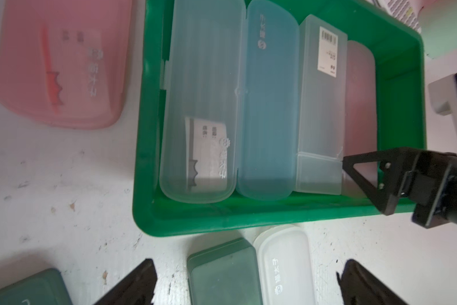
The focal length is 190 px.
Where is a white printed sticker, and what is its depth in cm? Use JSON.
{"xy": [328, 38], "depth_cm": 25.4}
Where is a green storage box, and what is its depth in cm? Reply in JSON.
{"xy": [165, 217], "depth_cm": 13.8}
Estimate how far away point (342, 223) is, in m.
0.29
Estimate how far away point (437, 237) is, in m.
0.40
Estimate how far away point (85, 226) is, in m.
0.16
